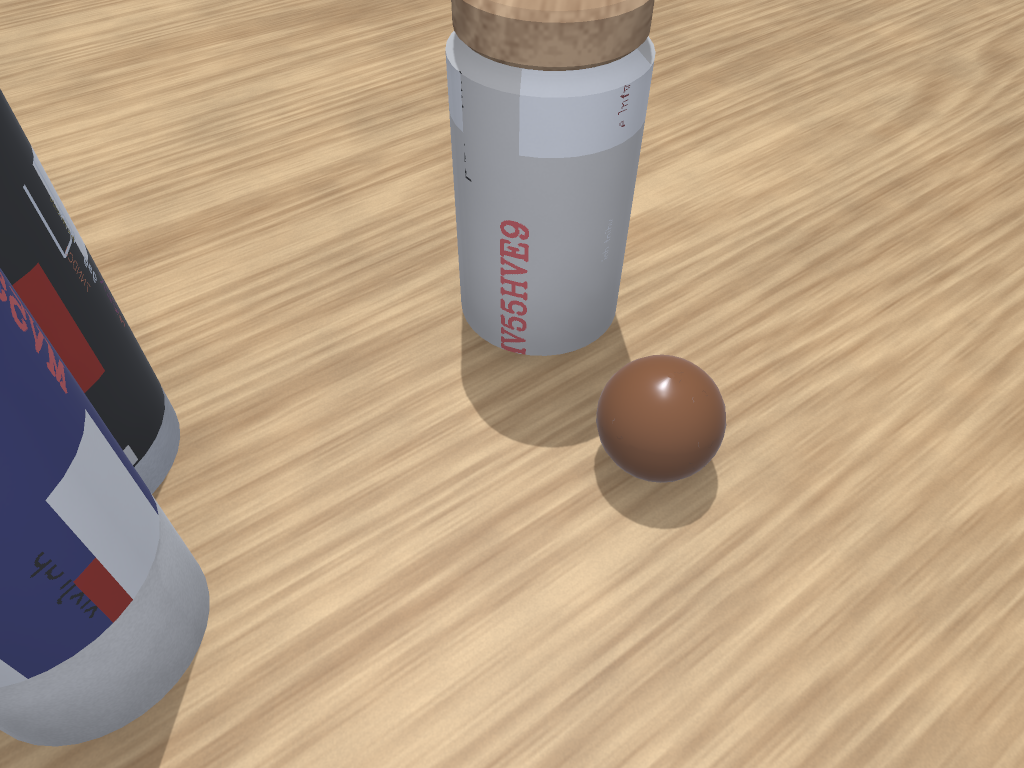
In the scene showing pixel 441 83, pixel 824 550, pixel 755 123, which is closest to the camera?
pixel 824 550

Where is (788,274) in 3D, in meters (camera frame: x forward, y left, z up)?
(0.304, -0.116, 0.046)

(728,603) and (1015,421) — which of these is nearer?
(728,603)

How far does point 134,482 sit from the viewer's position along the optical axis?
0.167 meters

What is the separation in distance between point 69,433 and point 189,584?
0.069 meters

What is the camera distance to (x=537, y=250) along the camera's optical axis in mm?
228

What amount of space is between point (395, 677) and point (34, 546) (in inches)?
3.75

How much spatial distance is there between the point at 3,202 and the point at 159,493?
4.09 inches

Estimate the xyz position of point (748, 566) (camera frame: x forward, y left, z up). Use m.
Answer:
(0.215, -0.070, -0.054)

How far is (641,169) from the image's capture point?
356 millimetres

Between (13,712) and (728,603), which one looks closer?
(13,712)

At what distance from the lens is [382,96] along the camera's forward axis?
15.87 inches

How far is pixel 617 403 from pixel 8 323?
5.89 inches

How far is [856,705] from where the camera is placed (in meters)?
0.189

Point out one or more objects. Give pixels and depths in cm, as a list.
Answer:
- ball (661,418): 20.7 cm

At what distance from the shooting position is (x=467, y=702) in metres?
0.189

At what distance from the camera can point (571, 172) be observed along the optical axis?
207 millimetres

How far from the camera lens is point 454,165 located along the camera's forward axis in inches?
9.06
